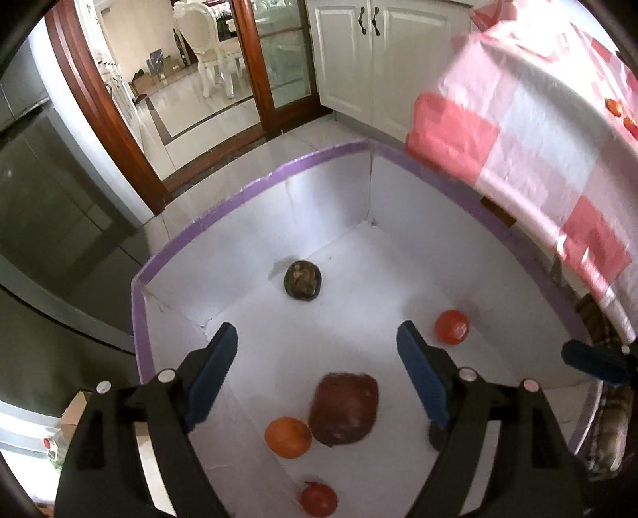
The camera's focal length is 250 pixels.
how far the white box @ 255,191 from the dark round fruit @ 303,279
around 9.8 centimetres
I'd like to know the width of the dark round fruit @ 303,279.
around 3.8 centimetres
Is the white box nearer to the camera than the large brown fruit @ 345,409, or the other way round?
the large brown fruit
